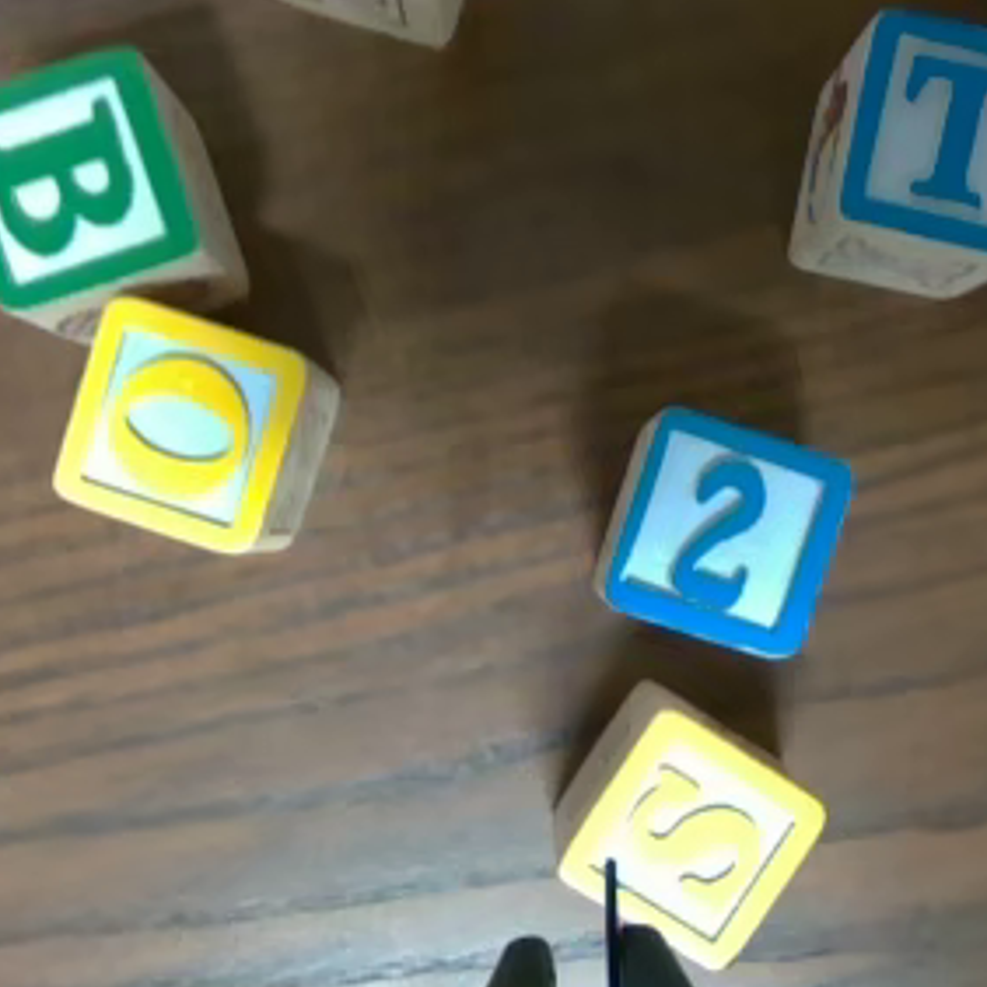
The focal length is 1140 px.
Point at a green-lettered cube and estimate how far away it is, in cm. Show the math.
Location: (85, 183)
Opposite edges: (46, 67), (121, 293)
Apparent size = √((121 − 46)² + (293 − 67)²) = 238 px
Physical size ≈ 3.2 cm
Distance from the camera = focal length × physical size / apparent size = 1140 × 3.2 / 238 = 15.3 cm
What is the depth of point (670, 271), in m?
0.190
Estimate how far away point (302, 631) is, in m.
0.192
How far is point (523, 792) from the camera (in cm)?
19.6
